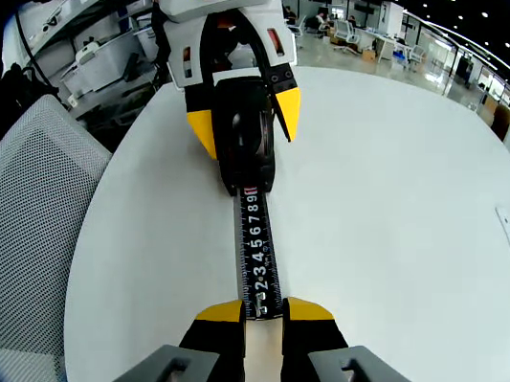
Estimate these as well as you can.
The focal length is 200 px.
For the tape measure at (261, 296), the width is 0.023 meters.
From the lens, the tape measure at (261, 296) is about 0.110 meters away.
